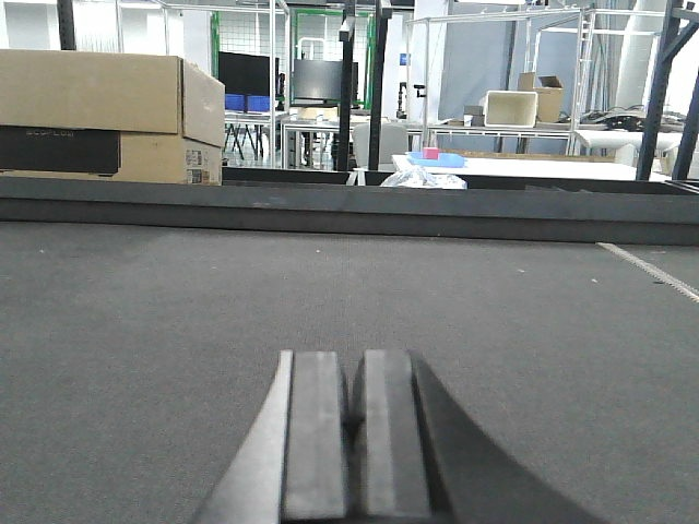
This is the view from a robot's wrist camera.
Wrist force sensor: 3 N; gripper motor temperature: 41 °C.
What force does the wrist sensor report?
It reports 3 N.
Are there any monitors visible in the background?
Yes, there are.
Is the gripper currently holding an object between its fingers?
No, it is not.
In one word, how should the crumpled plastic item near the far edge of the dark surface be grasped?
Gently
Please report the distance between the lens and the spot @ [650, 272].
77.7 centimetres
